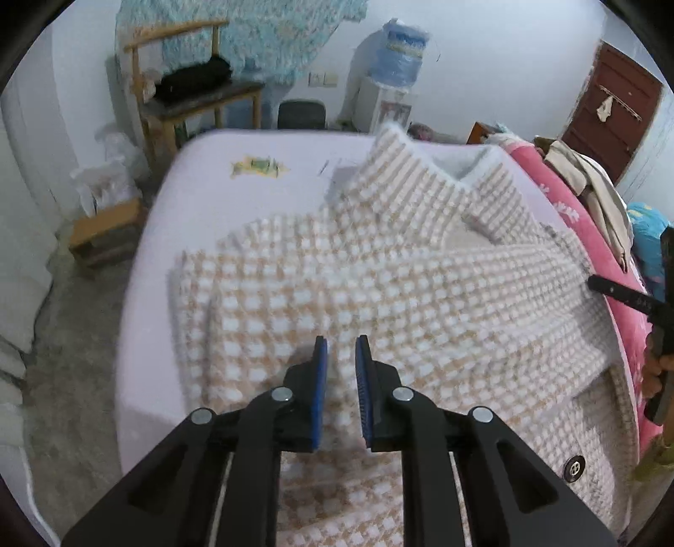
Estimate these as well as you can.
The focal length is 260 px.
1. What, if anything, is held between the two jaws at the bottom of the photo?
nothing
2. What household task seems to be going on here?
folding a garment
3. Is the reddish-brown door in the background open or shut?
shut
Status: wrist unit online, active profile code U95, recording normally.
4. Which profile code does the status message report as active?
U95
5. The lilac bed seen at (x=210, y=177) or the point at (x=157, y=269): which one is nearer the camera?
The point at (x=157, y=269).
